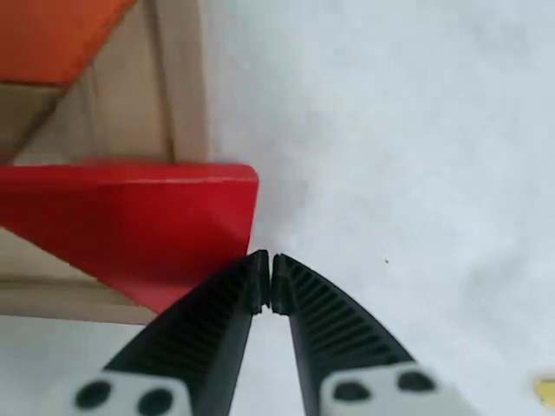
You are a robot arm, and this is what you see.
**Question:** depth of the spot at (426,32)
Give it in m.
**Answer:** 0.10 m

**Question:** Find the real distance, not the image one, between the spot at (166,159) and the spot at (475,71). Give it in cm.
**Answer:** 9 cm

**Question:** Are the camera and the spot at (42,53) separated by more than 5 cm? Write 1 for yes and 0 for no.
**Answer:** 1

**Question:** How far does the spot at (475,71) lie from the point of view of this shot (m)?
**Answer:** 0.10 m

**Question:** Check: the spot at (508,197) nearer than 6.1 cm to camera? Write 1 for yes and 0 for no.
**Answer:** 0

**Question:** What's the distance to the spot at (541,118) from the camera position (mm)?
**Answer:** 104 mm

